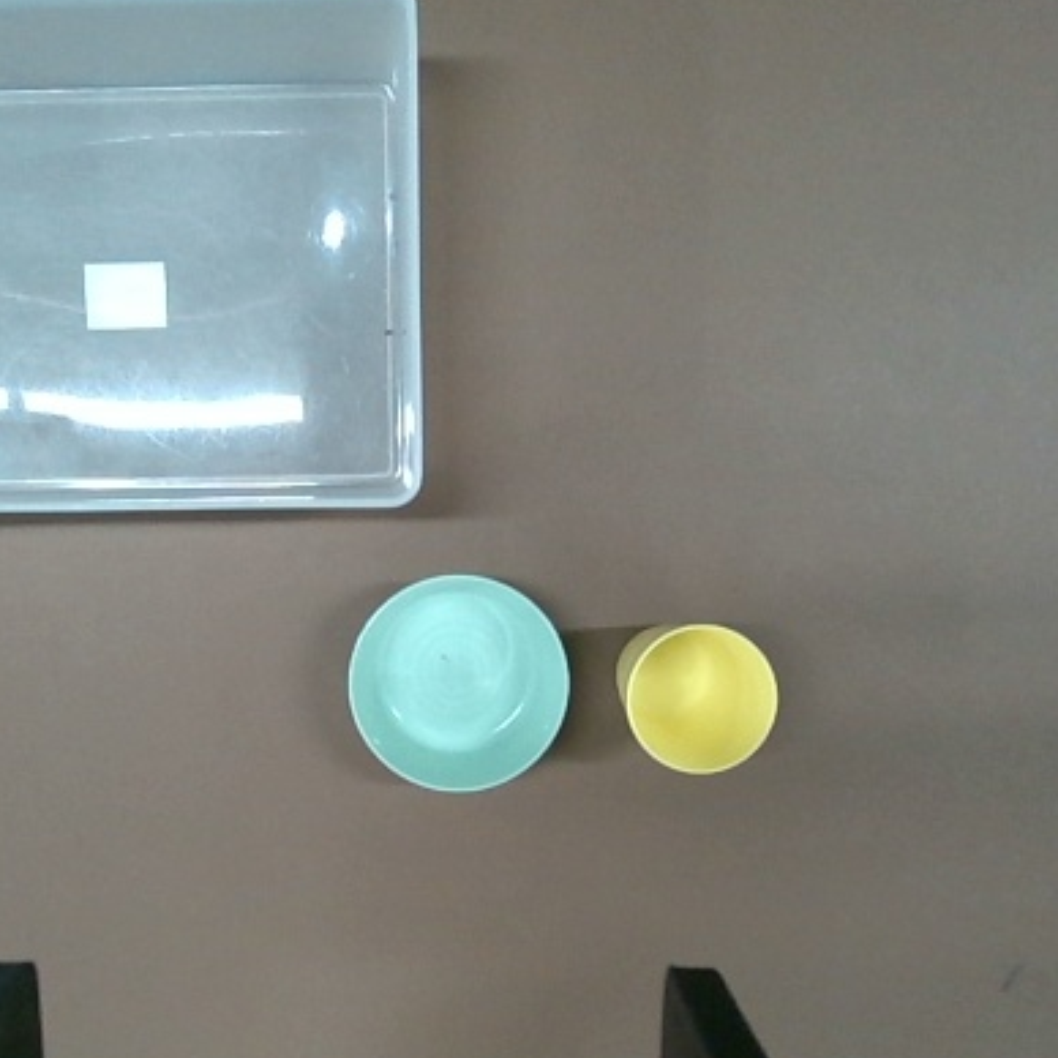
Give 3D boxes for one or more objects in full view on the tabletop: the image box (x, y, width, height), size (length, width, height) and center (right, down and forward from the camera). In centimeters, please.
yellow cup: [616, 624, 161, 150], [7.9, 7.4, 7.2], [8.4, 9.0, 59.0] cm
turquoise bowl: [349, 575, 221, 219], [12.1, 11.9, 2.1], [-4.1, 8.8, 60.2] cm

